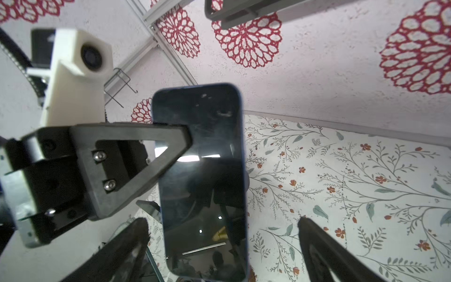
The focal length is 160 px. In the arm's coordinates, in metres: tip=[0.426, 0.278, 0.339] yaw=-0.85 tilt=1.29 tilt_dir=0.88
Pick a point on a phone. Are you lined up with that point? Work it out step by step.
Phone: pixel (202, 193)
Spot straight below the gripper: below the picture
Offset right in the picture ≈ -0.022 m
Offset up in the picture ≈ 0.029 m
Picture right, in the arm's axes = (cos(yaw), sin(yaw)) = (cos(-0.85), sin(-0.85)) = (0.660, -0.751)
Picture up, in the arm's axes = (-sin(yaw), cos(yaw)) = (0.751, 0.660)
Move = offset right * picture right + offset up * picture up = -0.022 * (0.660, -0.751) + 0.029 * (0.751, 0.660) = (0.007, 0.036) m
Goal = tip + move = (0.426, 0.278) + (0.007, 0.036) = (0.433, 0.314) m
Length of the move = sqrt(0.007^2 + 0.036^2) = 0.037 m
Lined up (within 0.02 m)? 0.037 >= 0.02, so no
